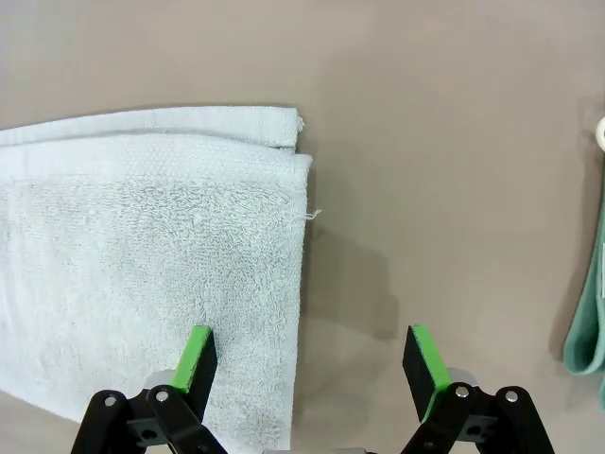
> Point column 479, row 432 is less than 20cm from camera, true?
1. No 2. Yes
2.
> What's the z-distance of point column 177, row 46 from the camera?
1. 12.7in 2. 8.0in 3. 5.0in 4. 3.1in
3.
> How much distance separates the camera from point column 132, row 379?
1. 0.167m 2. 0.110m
1.
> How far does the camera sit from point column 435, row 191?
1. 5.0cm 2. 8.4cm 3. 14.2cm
3.
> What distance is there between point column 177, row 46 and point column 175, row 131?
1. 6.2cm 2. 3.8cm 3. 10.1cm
2.
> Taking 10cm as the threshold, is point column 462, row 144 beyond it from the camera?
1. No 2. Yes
2.
